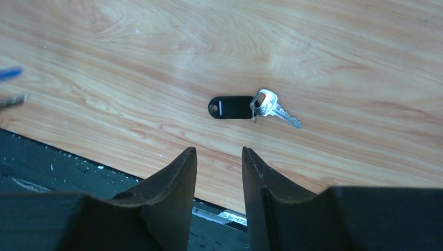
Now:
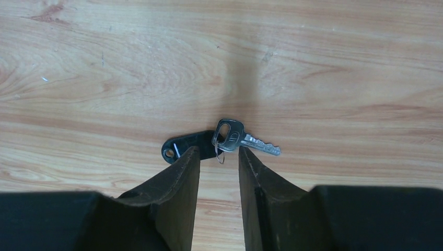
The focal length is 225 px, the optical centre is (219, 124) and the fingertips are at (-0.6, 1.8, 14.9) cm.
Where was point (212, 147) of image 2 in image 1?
[250, 109]
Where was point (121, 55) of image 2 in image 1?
[200, 24]
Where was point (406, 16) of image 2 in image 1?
[421, 35]
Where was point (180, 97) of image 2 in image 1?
[234, 64]
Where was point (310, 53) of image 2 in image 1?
[341, 49]
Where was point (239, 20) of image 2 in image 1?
[294, 15]
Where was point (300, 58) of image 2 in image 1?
[333, 52]
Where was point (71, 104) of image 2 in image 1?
[151, 54]
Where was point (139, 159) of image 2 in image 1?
[188, 109]
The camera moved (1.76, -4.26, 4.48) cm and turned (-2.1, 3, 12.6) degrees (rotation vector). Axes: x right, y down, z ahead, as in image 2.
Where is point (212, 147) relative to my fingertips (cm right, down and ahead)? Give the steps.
In image 1: (250, 109)
Lens distortion: small
With the camera's turn undone = (250, 109) rotated by (2.1, -3, -12.6) degrees = (233, 96)
Parallax in y = 96 - 147 = -51 px
Pixels from centre = 96 - 124 = -28 px
Depth = (focal length × move down - pixels from centre × move ahead) / parallax = (225 × (-4.26) - (-28) × 4.48) / (-51) = (-958.5 - (-125.44)) / (-51) = -833.06 / (-51) = 16.3 cm
Right of the camera = (x - centre x) × depth / focal length = (212 - 219) × 16.3 / 225 = -0.5 cm
Down from the camera = (y - centre y) × depth / focal length = (147 - 124) × 16.3 / 225 = 1.7 cm
From the fingertips = (right, down, depth) - fingertips = (-0.5, 1.7, 16.3) - (-0.6, 1.8, 14.9) = (0.1, -0.1, 1.4) cm
Between the fingers? maybe
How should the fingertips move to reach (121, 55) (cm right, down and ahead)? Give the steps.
In image 1: (200, 24)
Lens distortion: small
With the camera's turn undone = (200, 24) rotated by (2.1, -3, -12.6) degrees = (165, 21)
Parallax in x = 165 - 121 = 44 px
Pixels from centre = 165 - 219 = -54 px
Depth = (focal length × move right - pixels from centre × move ahead) / parallax = (225 × 1.76 - (-54) × 4.48) / 44 = (396 - (-241.92)) / 44 = 637.92 / 44 = 14.5 cm
Right of the camera = (x - centre x) × depth / focal length = (121 - 219) × 14.5 / 225 = -6.3 cm
Down from the camera = (y - centre y) × depth / focal length = (55 - 124) × 14.5 / 225 = -4.4 cm
From the fingertips = (right, down, depth) - fingertips = (-6.3, -4.4, 14.5) - (-0.6, 1.8, 14.9) = (-5.7, -6.2, -0.4) cm
Between the fingers? no
